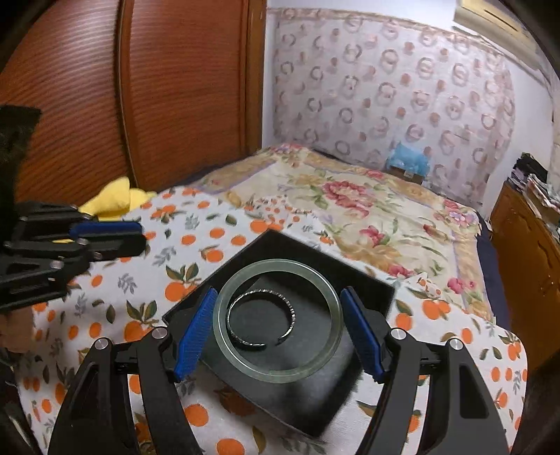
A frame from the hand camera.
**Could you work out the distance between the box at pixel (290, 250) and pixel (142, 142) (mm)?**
841

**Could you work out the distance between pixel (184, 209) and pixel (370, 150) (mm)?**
1857

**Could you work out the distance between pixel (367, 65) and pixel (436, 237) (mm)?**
1537

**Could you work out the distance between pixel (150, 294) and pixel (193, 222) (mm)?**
130

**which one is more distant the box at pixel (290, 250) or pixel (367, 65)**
pixel (367, 65)

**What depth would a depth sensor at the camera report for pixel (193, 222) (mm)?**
300

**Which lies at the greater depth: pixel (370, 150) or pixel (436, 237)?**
pixel (370, 150)

